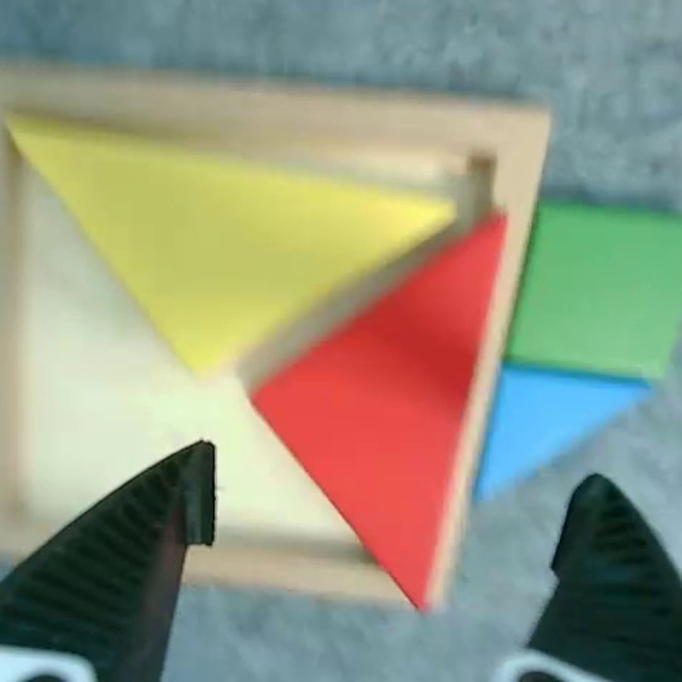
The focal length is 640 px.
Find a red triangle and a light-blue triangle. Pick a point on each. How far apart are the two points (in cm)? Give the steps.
Red triangle: pixel (399, 412), depth: about 14.5 cm
Light-blue triangle: pixel (549, 418), depth: about 14.4 cm
Difference in the image plane: about 3.3 cm
Depth difference = 14.5 - 14.4 = 0.1 cm
Total distance = sqrt(difference in the image plane^2 + depth difference^2) = sqrt(3.3^2 + 0.1^2) = 3.3 cm
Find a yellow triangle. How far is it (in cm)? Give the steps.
Position in the image: (213, 242)
Edge pixels: (191, 367), (232, 158)
Span in pixels = sqrt((232 - 191)^2 + (367 - 158)^2) = 213 px
Real span: about 4.7 cm
Depth = focal length * real span / span in pixels = 640 * 4.7 / 213 = 14.1 cm
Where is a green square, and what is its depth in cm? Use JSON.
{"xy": [597, 290], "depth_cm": 13.5}
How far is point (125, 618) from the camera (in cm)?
8.2
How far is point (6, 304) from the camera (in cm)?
14.9
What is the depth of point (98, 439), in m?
0.16
